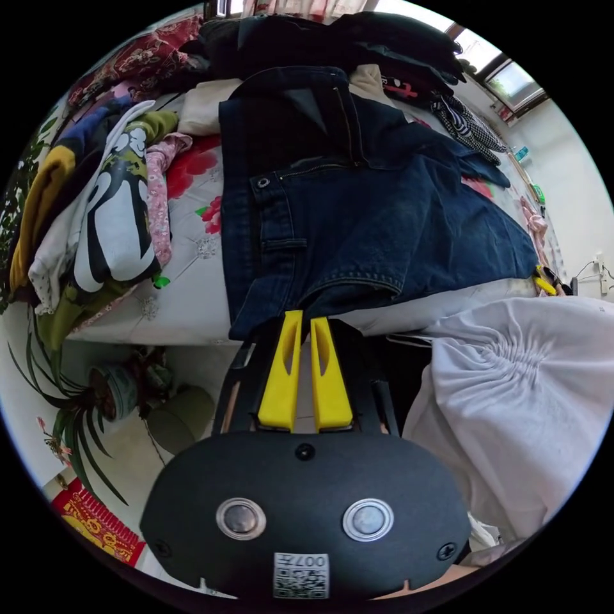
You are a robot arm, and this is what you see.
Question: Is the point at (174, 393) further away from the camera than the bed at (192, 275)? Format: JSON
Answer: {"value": true}

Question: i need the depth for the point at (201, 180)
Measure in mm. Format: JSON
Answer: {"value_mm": 198}

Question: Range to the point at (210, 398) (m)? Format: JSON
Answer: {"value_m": 0.857}

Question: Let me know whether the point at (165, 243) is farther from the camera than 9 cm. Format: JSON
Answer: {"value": true}

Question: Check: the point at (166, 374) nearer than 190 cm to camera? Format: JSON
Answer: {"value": true}

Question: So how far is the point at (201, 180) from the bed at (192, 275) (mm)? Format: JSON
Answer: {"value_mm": 155}

